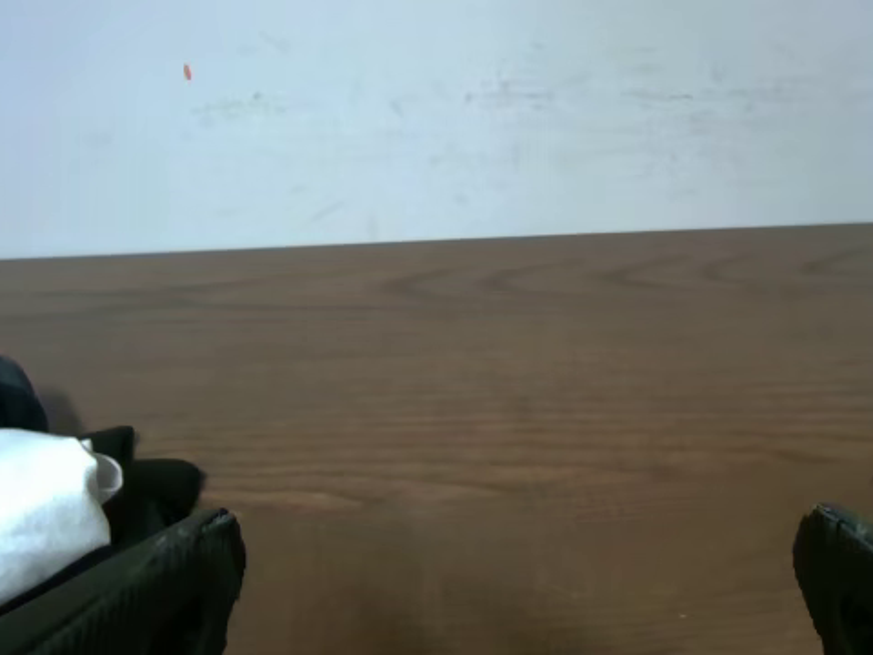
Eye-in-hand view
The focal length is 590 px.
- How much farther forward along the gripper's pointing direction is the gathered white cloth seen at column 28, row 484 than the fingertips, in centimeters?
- 9.2 cm ahead.
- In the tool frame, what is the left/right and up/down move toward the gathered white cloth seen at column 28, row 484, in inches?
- Go 7.0 in left and 2.8 in down.
